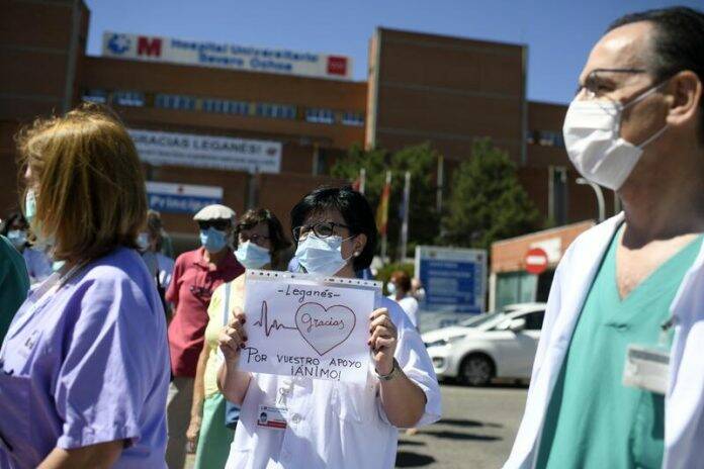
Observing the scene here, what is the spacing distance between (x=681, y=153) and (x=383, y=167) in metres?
51.3

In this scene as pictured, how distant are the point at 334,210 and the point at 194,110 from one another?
65260 mm

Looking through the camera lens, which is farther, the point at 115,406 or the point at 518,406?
the point at 518,406

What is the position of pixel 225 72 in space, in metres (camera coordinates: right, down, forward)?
(-11.16, -14.27, 67.19)

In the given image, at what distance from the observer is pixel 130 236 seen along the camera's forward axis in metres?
2.26

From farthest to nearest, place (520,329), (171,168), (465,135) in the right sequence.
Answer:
(465,135) → (171,168) → (520,329)

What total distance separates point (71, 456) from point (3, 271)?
142cm

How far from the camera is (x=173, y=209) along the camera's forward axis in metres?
44.7

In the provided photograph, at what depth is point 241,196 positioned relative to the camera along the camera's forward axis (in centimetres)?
4931

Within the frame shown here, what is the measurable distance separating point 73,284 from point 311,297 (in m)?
1.16

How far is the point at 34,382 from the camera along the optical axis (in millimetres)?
2002

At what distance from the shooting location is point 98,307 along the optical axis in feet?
6.60

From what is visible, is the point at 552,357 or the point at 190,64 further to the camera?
the point at 190,64

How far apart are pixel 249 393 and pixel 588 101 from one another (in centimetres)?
187

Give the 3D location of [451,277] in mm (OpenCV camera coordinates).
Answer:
(2764, 1193, 21203)

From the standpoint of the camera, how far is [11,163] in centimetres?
4634

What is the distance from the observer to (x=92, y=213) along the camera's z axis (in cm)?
216

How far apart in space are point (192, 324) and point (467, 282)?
1634 cm

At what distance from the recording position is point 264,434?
10.1 feet

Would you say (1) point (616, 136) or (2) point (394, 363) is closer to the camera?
(1) point (616, 136)

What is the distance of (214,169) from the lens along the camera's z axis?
48781 millimetres

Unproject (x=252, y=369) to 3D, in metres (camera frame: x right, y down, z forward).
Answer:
(-0.40, 0.54, 3.06)

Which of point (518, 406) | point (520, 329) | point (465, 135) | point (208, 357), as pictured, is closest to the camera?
point (208, 357)
